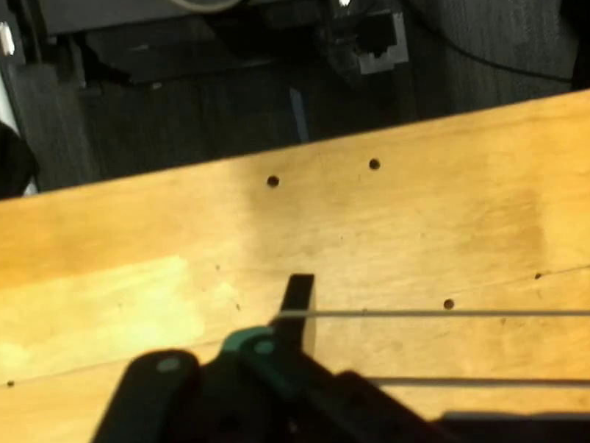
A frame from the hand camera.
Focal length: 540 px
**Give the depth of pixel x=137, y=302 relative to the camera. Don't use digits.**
forty-four centimetres

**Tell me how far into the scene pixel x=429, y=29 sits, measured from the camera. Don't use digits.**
one hundred fourteen centimetres

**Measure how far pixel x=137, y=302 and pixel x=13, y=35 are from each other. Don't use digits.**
twenty-one centimetres

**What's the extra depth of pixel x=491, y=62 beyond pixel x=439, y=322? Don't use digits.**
seventy-one centimetres

